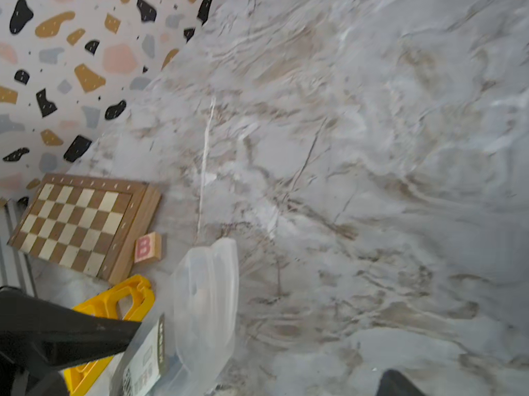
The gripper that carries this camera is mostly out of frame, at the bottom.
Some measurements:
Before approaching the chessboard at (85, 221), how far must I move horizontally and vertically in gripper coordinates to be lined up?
left by 18.8 centimetres, down by 15.1 centimetres
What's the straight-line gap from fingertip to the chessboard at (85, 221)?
~41.1 centimetres
